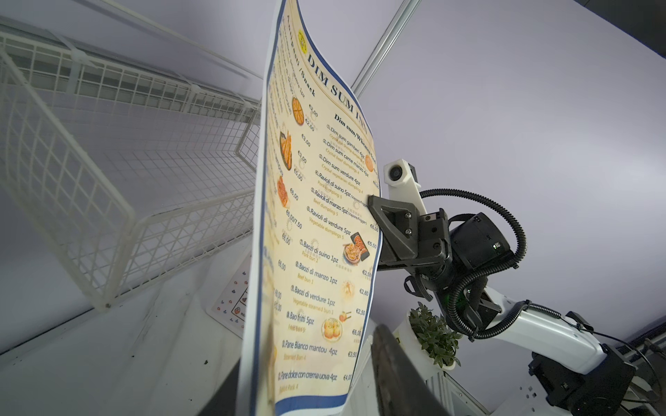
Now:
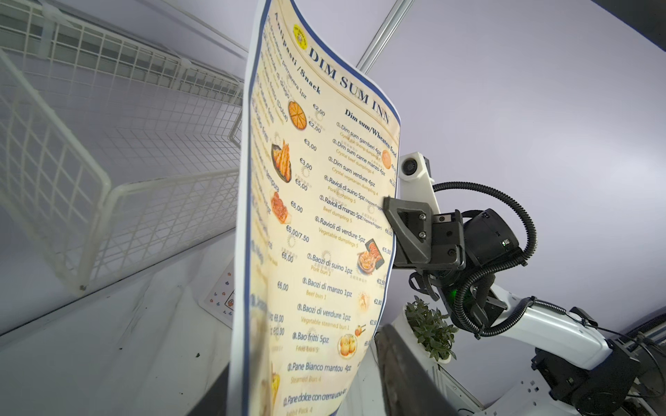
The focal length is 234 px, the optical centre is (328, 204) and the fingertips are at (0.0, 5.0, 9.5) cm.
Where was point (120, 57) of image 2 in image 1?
[137, 88]
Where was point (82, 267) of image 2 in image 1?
[107, 288]
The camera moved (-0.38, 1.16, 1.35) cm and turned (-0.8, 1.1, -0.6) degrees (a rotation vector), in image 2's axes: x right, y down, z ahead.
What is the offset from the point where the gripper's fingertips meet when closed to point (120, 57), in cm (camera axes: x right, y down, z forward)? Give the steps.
Same point in image 1: (137, 88)
Lens distortion: small
Corrected for the turn = (137, 88) rotated by (0.8, -1.1, 0.6) degrees = (129, 80)
Shift in y = 80 - 57 = 23 px
Pixels from centre = 80 - 204 = -124 px
Depth = (focal length · move down - pixels from centre · move ahead) / shift = (234 · 1.16 - (-124) · 1.35) / 23 = (271.44 - (-167.4)) / 23 = 438.84 / 23 = 19.1 cm
Right of the camera ≈ -17.1 cm
Down from the camera ≈ -11.4 cm
From the fingertips = (right, down, depth) - fingertips = (-17.1, -11.4, 19.1) - (0.0, 5.0, 9.5) = (-17.1, -16.4, 9.6) cm
Between the fingers? no
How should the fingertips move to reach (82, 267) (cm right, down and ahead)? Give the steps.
Same point in image 1: (107, 288)
Lens distortion: small
Corrected for the turn = (107, 288) rotated by (0.8, -1.1, 0.6) degrees = (99, 283)
Shift in x = 99 - 82 = 17 px
Pixels from centre = 99 - 328 = -229 px
Depth = (focal length · move right - pixels from centre · move ahead) / shift = (234 · (-0.38) - (-229) · 1.35) / 17 = (-88.92 - (-309.15)) / 17 = 220.23 / 17 = 13.0 cm
Right of the camera ≈ -13.7 cm
Down from the camera ≈ 3.3 cm
From the fingertips = (right, down, depth) - fingertips = (-13.7, 3.3, 13.0) - (0.0, 5.0, 9.5) = (-13.7, -1.7, 3.5) cm
Between the fingers? no
